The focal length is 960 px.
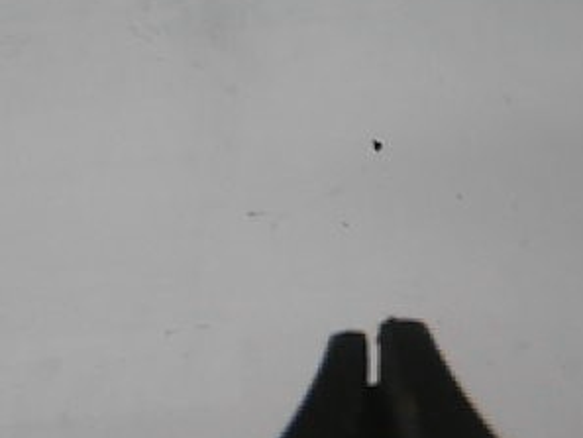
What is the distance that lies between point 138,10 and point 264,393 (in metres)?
0.197

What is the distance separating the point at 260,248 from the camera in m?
0.372

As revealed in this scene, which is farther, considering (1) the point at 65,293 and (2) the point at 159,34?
(2) the point at 159,34

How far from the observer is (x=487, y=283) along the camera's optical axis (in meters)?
0.358

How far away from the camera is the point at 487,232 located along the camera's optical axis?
0.369 metres

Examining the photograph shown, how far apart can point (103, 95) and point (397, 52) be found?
0.129 m

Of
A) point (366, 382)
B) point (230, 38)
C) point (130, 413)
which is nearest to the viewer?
point (366, 382)

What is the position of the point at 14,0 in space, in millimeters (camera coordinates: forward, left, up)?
(454, 127, 101)

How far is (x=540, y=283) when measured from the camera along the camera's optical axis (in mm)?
356

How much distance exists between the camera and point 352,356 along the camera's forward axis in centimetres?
10.6

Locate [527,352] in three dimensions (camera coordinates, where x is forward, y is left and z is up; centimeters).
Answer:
(34.1, -8.3, -4.7)

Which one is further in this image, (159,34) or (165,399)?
(159,34)

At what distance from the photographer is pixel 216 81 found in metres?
0.420

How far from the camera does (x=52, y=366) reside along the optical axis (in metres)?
0.353

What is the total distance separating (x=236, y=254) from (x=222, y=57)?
0.331ft

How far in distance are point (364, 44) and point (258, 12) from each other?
53mm

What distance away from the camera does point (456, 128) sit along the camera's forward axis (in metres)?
0.397

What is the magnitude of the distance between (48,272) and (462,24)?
0.206m

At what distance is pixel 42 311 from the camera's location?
36.5 cm

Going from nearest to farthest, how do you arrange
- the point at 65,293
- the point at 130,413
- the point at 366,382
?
1. the point at 366,382
2. the point at 130,413
3. the point at 65,293

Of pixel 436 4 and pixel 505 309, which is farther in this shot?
pixel 436 4

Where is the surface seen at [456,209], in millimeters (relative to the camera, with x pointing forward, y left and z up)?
(376, -65, 4)

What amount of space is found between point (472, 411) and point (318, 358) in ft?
0.839
